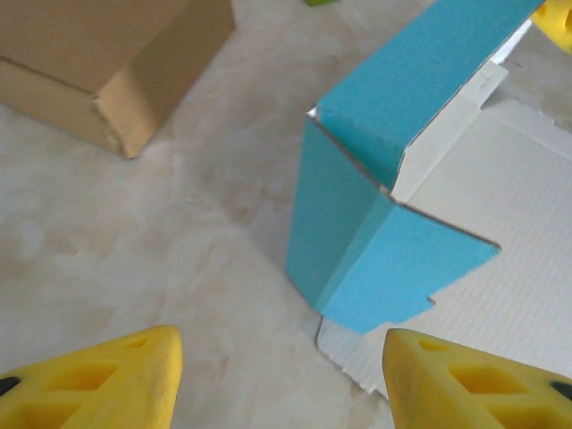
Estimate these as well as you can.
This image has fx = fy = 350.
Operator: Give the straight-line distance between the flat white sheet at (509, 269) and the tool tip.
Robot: 17.9 cm.
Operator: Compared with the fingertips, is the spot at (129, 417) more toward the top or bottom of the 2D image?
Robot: Bottom.
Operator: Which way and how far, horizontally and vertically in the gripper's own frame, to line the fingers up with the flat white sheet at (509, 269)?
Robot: 13.7 cm right / 4.8 cm down.
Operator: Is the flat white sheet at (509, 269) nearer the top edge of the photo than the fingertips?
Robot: Yes.
